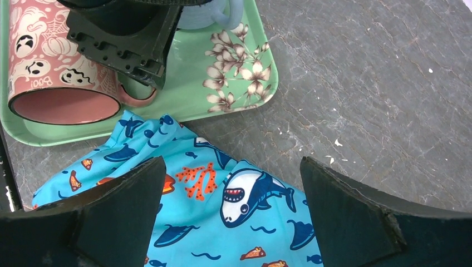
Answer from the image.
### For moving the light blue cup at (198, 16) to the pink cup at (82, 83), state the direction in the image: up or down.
Down.

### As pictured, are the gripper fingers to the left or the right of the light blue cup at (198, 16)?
Right.

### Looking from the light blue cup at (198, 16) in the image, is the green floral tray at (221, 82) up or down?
Down.

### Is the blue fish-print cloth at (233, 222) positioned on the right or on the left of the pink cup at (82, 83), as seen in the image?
Right.

